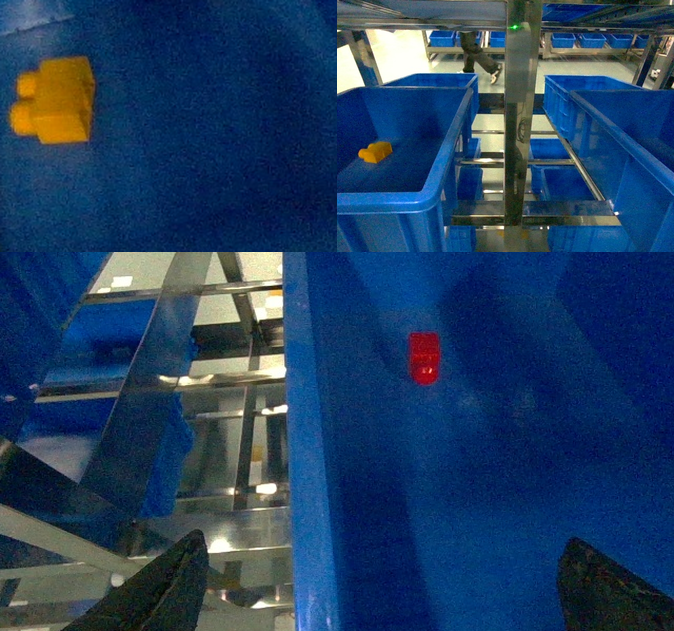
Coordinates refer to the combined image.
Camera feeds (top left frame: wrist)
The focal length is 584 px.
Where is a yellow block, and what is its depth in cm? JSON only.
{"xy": [58, 98], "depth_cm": 44.1}
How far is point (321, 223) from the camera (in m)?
0.393
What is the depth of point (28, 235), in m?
0.409
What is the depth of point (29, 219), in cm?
41.7
